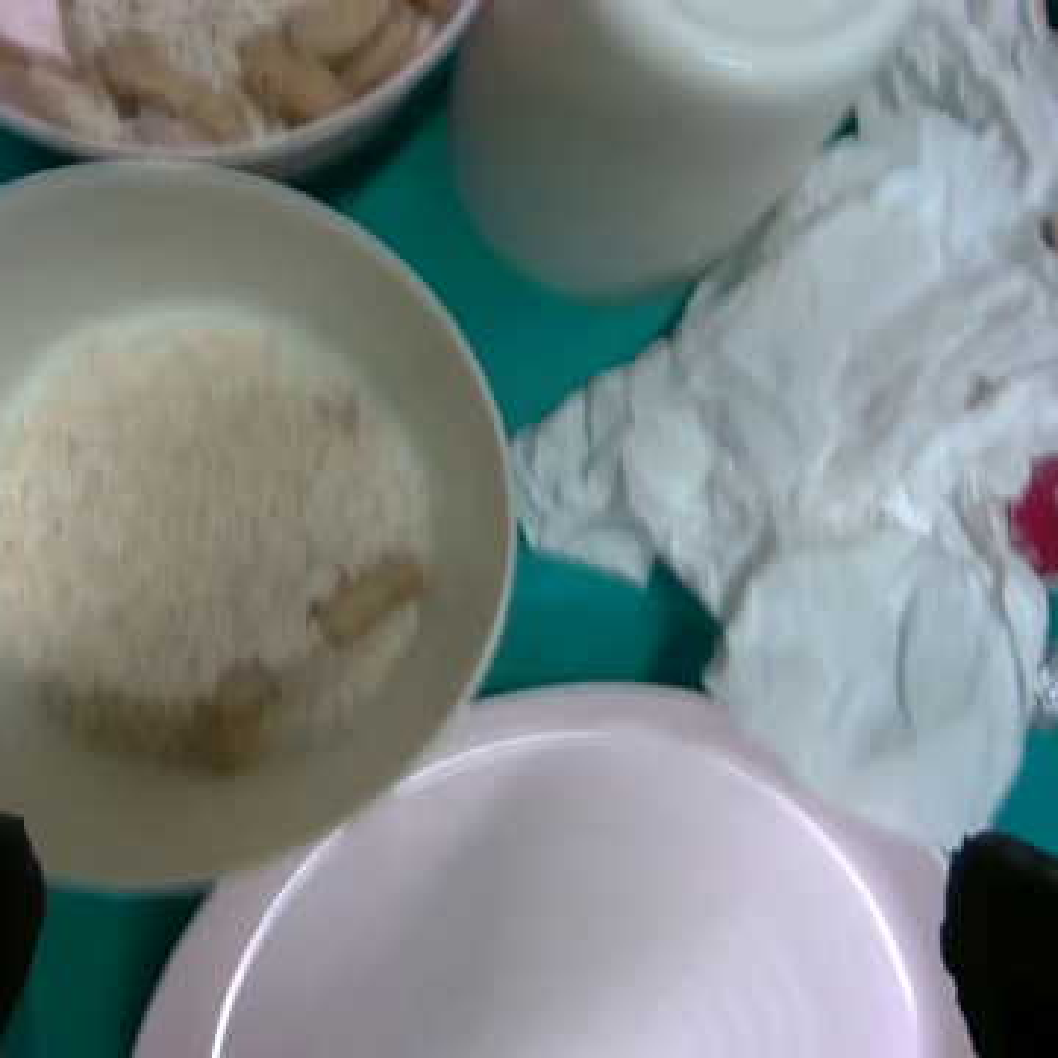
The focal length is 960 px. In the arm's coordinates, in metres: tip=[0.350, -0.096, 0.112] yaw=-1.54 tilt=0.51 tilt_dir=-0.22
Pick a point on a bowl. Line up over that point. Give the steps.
Bowl: pixel (104, 239)
Spot straight below the gripper: (437, 742)
Error right in the picture ≈ -0.060 m
Error up in the picture ≈ 0.087 m
Picture right, in the arm's axes = (cos(yaw), sin(yaw)) = (cos(-1.54), sin(-1.54)) = (0.031, -1.000)
Picture up, in the arm's axes = (-sin(yaw), cos(yaw)) = (1.000, 0.031)
Move = error right × picture right + error up × picture up = -0.060 × (0.031, -1.000) + 0.087 × (1.000, 0.031) = (0.085, 0.063) m
New position = tip + move = (0.350, -0.096) + (0.085, 0.063) = (0.435, -0.033) m
Distance to move = √(0.085² + 0.063²) = 0.106 m
Lined up before the move (within 0.02 m)? 0.106 ≥ 0.02, so no
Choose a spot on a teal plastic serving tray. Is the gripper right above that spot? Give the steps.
Teal plastic serving tray: pixel (595, 630)
Spot straight below the gripper: (437, 742)
Error right in the picture ≈ 0.039 m
Error up in the picture ≈ 0.016 m
Picture right, in the arm's axes = (cos(yaw), sin(yaw)) = (cos(-1.54), sin(-1.54)) = (0.031, -1.000)
Picture up, in the arm's axes = (-sin(yaw), cos(yaw)) = (1.000, 0.031)
Move = error right × picture right + error up × picture up = 0.039 × (0.031, -1.000) + 0.016 × (1.000, 0.031) = (0.017, -0.039) m
New position = tip + move = (0.350, -0.096) + (0.017, -0.039) = (0.367, -0.135) m
Distance to move = √(0.017² + (-0.039)²) = 0.043 m
Lined up (within 0.02 m)? 0.043 ≥ 0.02, so no
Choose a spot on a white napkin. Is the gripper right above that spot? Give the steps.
White napkin: pixel (797, 456)
Spot straight below the gripper: (437, 742)
Error right in the picture ≈ 0.071 m
Error up in the picture ≈ 0.052 m
Picture right, in the arm's axes = (cos(yaw), sin(yaw)) = (cos(-1.54), sin(-1.54)) = (0.031, -1.000)
Picture up, in the arm's axes = (-sin(yaw), cos(yaw)) = (1.000, 0.031)
Move = error right × picture right + error up × picture up = 0.071 × (0.031, -1.000) + 0.052 × (1.000, 0.031) = (0.054, -0.069) m
New position = tip + move = (0.350, -0.096) + (0.054, -0.069) = (0.404, -0.165) m
Distance to move = √(0.054² + (-0.069)²) = 0.088 m
Lined up (within 0.02 m)? 0.088 ≥ 0.02, so no
